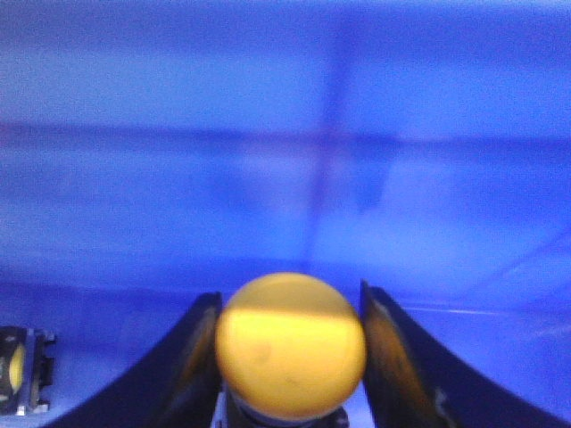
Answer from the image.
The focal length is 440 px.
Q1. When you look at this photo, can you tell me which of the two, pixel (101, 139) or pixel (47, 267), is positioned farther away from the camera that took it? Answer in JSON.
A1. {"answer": "pixel (47, 267)"}

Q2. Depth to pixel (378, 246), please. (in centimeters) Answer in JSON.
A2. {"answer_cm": 13.9}

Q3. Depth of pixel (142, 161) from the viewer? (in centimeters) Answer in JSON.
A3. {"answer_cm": 9.7}

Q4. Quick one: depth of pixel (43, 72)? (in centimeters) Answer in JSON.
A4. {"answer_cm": 7.6}

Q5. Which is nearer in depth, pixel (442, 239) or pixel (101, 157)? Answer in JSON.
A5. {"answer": "pixel (101, 157)"}

